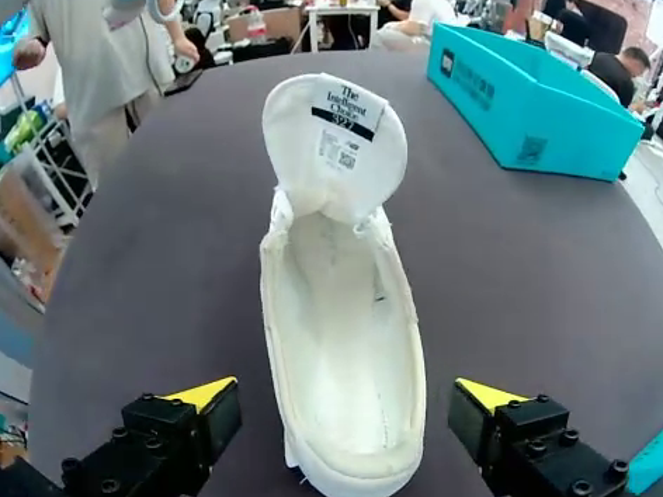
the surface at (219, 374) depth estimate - 21.2 centimetres
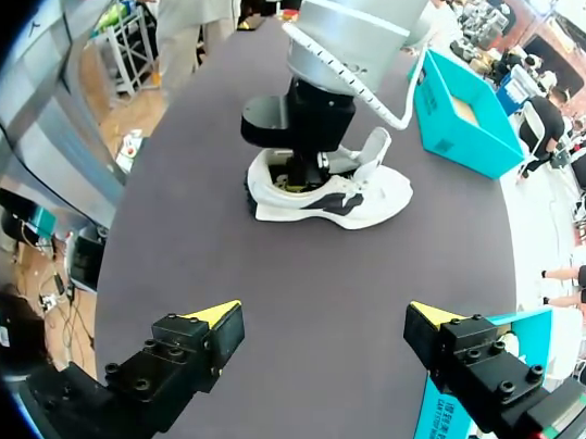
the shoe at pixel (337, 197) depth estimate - 32.6 centimetres
